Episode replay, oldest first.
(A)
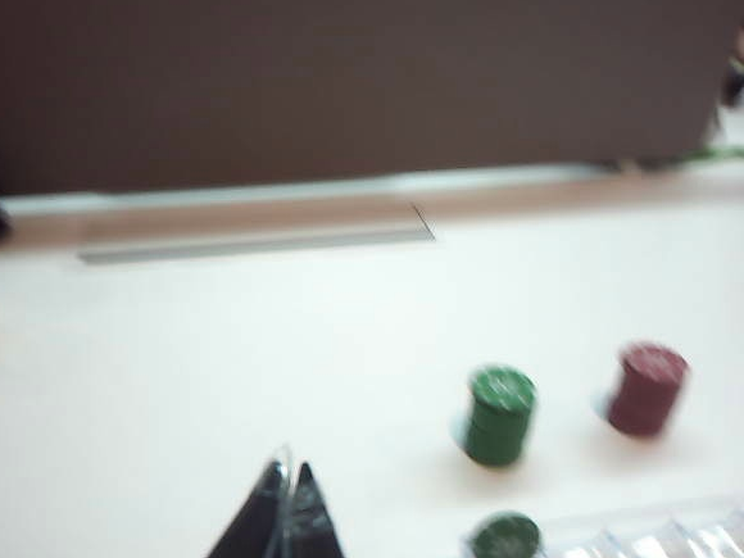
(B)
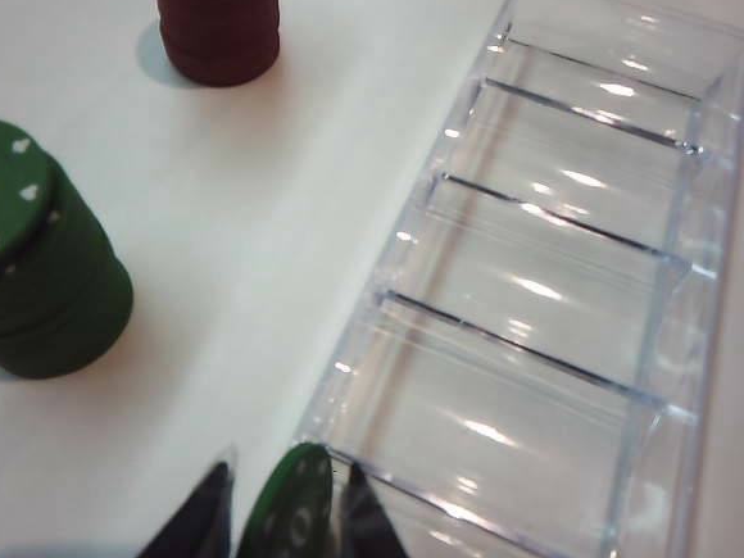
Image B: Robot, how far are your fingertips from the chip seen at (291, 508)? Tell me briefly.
That's about 1.4 cm.
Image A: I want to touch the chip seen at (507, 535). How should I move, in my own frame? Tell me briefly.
The move is 9.0 cm right, 18.9 cm down and 12.6 cm forward.
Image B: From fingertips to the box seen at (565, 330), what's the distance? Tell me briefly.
Something like 9.5 cm.
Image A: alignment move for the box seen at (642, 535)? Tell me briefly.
Translate 17.4 cm right and 21.8 cm down.
